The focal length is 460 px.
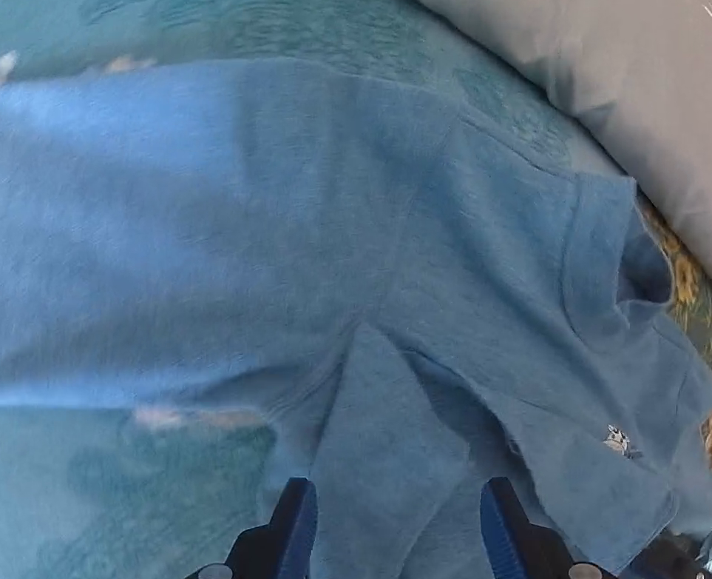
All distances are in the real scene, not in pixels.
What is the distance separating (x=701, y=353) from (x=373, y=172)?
0.403 meters

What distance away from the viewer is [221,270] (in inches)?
6.29

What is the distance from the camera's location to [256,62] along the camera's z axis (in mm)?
160

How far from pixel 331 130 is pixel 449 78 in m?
0.098

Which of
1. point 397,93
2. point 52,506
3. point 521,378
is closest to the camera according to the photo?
point 52,506

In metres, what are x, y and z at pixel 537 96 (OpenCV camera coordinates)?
(0.114, -0.132, 0.264)

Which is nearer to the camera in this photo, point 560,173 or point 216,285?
point 216,285

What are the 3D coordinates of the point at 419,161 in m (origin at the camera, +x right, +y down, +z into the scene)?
(0.026, -0.056, 0.191)

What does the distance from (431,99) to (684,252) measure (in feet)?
1.080

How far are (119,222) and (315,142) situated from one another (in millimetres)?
79

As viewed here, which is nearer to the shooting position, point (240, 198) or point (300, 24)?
point (240, 198)

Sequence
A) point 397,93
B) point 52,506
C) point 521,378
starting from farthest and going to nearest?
point 521,378 > point 397,93 > point 52,506

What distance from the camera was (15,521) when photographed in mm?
119

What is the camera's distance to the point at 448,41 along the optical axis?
0.233 meters

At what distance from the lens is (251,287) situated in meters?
0.164

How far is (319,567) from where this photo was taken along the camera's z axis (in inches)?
5.46

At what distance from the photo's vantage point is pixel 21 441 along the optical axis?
0.415ft

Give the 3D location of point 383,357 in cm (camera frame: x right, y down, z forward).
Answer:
(1.1, 2.7, 17.6)

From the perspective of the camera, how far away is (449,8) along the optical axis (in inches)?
8.19

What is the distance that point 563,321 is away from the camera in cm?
21.7

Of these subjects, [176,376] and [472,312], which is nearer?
[176,376]

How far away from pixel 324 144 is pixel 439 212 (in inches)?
2.32

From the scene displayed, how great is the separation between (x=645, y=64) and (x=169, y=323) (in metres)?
0.340
